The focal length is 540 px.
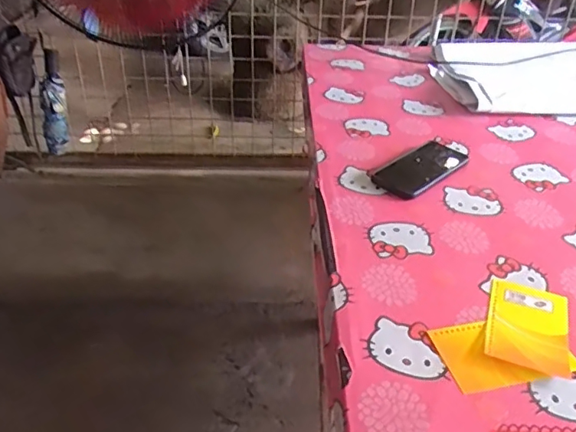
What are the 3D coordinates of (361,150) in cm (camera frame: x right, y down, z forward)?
(11.8, -10.6, 88.0)

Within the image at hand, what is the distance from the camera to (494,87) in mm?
1031

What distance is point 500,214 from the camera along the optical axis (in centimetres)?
75.4

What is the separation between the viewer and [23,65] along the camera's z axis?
134.1cm

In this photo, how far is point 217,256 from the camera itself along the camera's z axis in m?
1.69

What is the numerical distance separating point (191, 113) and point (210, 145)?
14.4cm

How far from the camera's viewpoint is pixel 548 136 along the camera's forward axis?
95.4 centimetres

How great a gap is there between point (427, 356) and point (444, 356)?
1.7 centimetres

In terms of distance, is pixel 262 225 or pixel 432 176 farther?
pixel 262 225

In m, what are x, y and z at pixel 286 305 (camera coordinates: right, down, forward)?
(-0.006, 0.285, 1.740)

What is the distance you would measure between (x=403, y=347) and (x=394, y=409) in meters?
0.08

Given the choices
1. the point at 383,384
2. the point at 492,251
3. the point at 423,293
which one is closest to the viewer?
the point at 383,384

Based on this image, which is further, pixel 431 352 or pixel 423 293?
pixel 423 293

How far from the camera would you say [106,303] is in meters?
1.75

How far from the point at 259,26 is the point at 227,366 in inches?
37.62

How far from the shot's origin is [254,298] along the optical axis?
1.74 m

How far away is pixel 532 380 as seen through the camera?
0.52 metres

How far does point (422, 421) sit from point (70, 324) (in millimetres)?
1554

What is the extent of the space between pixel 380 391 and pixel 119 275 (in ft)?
4.41

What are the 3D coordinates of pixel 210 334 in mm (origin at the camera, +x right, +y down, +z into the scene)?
(-240, 366, 1683)

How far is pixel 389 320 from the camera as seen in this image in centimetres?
58.1

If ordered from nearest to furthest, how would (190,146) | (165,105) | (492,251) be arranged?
(492,251), (165,105), (190,146)

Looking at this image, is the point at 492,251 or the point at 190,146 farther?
the point at 190,146
